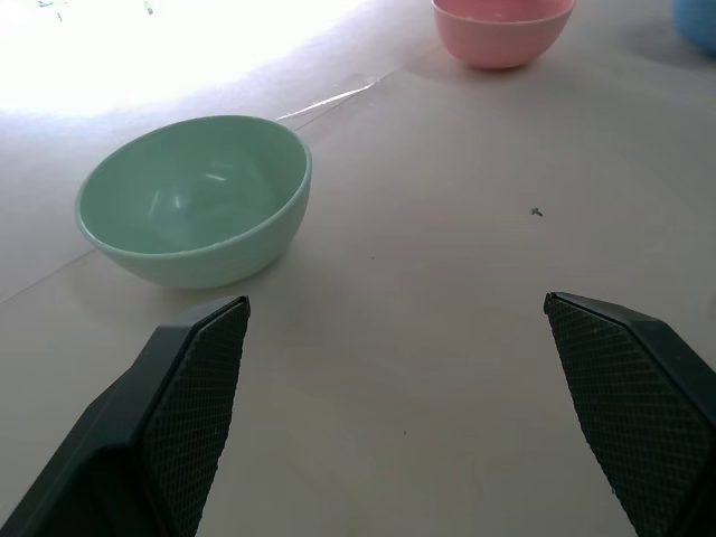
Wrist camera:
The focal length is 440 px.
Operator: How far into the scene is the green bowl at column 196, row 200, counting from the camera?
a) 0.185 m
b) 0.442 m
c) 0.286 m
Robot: c) 0.286 m
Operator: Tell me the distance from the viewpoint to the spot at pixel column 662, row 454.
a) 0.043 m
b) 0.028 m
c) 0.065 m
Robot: c) 0.065 m
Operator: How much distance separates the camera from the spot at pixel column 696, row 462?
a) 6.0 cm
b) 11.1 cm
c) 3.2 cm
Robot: a) 6.0 cm
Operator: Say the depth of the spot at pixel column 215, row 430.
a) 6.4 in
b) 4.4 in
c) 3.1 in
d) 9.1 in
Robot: c) 3.1 in
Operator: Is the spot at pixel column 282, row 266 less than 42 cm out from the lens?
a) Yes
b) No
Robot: a) Yes
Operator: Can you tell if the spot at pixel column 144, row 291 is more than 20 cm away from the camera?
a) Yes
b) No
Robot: a) Yes
